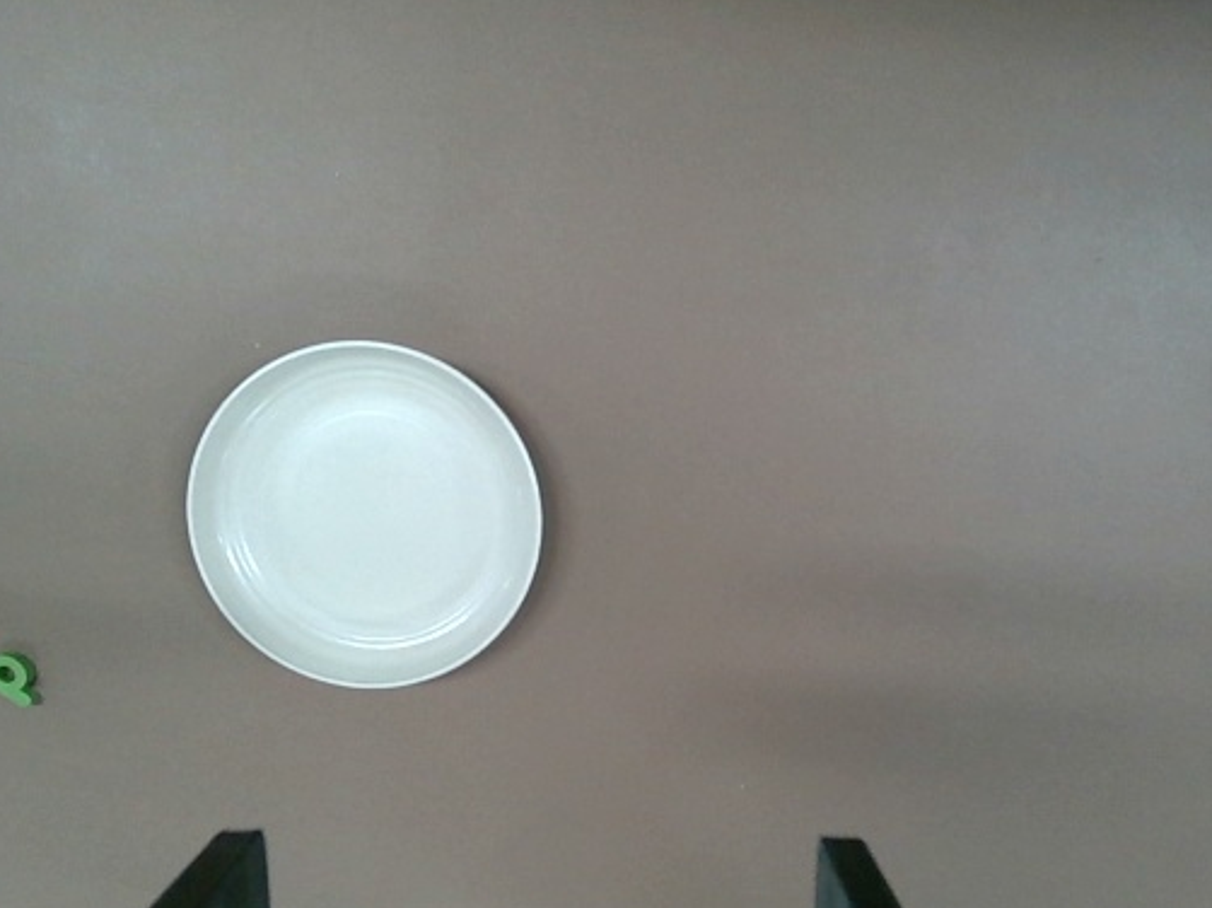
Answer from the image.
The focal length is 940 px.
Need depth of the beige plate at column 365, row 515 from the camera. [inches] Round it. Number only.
21
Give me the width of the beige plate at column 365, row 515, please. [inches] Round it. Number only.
8
